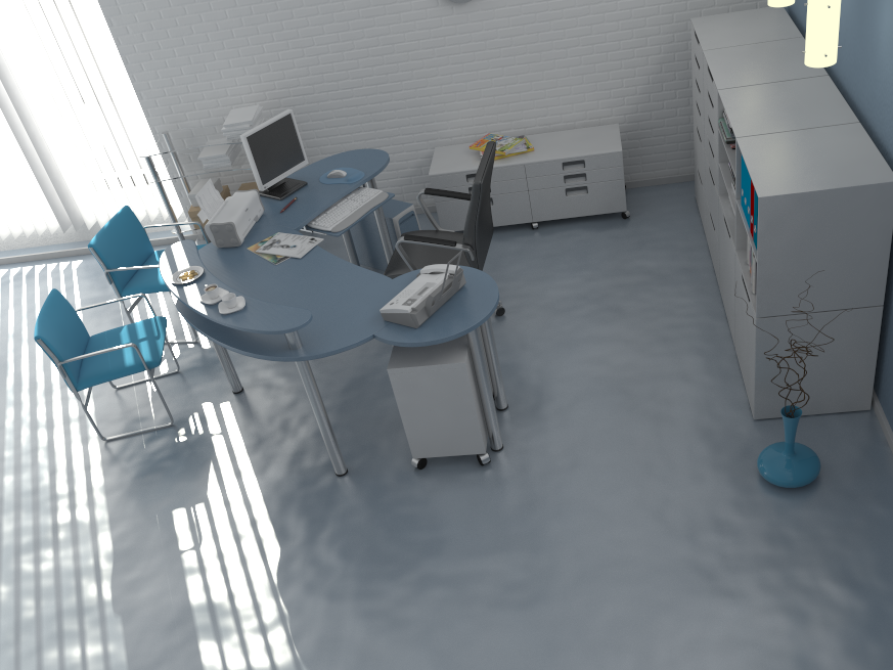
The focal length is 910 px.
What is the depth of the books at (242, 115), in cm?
584.3
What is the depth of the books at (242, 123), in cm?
585.8
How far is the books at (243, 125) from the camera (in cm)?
586.3
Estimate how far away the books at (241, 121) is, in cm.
584.3
